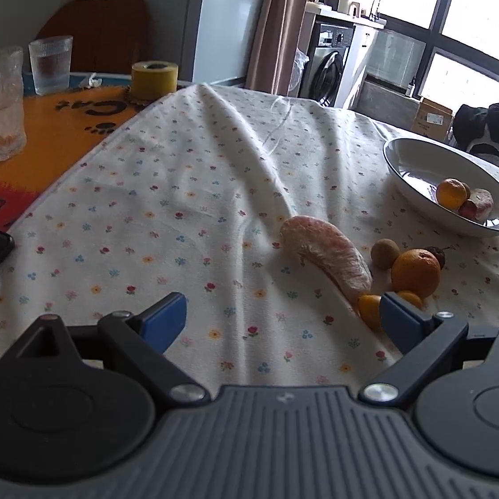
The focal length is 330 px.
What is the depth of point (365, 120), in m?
0.575
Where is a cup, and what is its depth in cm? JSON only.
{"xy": [49, 54], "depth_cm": 41.5}
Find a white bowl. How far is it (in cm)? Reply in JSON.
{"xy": [420, 164], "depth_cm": 44.1}
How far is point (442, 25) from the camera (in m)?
2.186
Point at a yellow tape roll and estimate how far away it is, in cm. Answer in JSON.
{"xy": [153, 78], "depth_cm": 46.3}
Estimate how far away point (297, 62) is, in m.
1.464
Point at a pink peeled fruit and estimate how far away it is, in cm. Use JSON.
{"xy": [311, 236], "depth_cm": 26.2}
